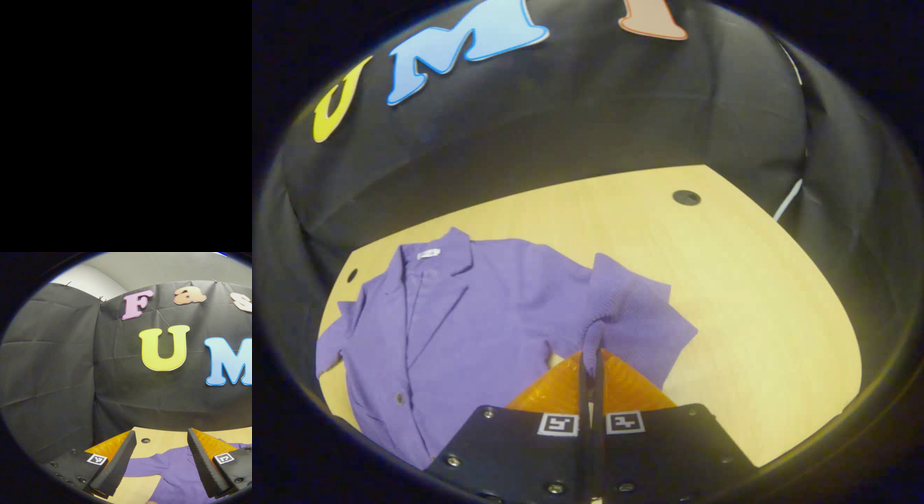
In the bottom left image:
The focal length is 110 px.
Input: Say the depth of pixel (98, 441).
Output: 0.976 m.
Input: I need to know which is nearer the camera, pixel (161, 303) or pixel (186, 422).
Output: Pixel (186, 422).
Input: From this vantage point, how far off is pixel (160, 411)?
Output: 0.681 m.
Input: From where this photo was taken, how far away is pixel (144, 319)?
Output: 0.785 m.
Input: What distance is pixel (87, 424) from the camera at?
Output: 0.930 m.
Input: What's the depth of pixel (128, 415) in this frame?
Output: 0.836 m.
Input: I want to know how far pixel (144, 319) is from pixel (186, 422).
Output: 0.923 m.
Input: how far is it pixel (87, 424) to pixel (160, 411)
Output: 0.689 m.
